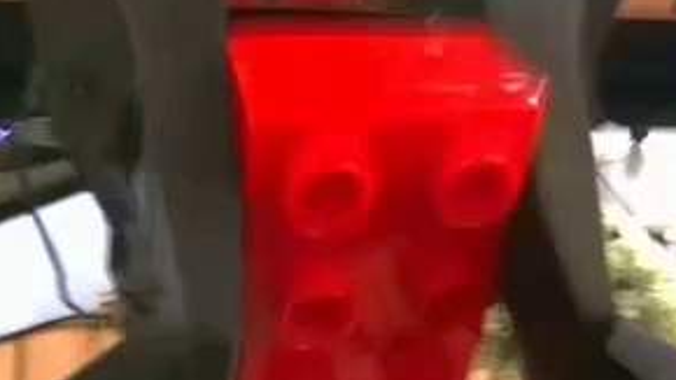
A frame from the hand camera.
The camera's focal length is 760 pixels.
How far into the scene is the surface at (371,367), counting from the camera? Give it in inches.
~3.8 in.
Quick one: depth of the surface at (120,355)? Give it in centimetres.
~7.9 cm.
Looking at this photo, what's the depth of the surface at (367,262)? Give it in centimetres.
~8.8 cm.
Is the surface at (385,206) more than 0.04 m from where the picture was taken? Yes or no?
Yes.
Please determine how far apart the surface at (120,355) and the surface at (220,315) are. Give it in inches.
~0.6 in.
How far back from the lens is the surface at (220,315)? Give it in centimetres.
~9.1 cm.
